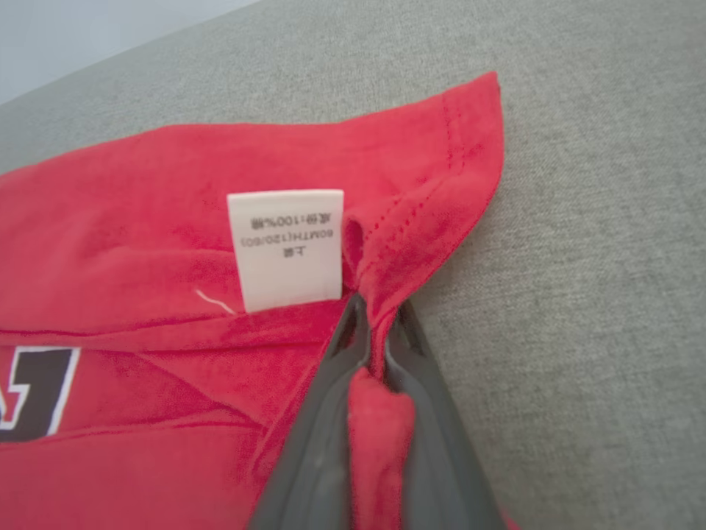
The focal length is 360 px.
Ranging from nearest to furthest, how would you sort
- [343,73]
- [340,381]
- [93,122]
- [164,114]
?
[340,381] < [343,73] < [164,114] < [93,122]

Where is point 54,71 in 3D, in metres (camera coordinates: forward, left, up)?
(0.534, 0.407, 0.264)

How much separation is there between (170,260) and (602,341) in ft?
0.416

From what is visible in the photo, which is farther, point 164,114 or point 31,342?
point 164,114

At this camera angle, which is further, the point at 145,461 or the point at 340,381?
the point at 145,461

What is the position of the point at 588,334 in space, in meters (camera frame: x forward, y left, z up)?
(0.081, -0.058, -0.017)

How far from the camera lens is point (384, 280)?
96mm

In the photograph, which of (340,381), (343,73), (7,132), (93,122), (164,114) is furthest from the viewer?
(7,132)

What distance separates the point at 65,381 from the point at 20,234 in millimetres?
72

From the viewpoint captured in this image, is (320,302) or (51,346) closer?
(320,302)

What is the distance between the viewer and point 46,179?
163mm

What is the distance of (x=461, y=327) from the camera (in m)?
0.092

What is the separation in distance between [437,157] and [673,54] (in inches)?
3.78

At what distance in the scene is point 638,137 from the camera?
4.10 inches

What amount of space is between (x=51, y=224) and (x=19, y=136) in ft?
0.523

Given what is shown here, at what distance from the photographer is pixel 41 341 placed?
126 millimetres

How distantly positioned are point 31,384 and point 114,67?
251 mm

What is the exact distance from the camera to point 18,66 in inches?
20.87

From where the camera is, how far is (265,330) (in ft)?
0.338

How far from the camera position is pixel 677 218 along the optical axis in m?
0.088

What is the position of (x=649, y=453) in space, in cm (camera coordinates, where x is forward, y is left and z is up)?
(6.6, -6.3, -4.0)

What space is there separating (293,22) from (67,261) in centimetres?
18.1

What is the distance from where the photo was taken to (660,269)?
0.273ft
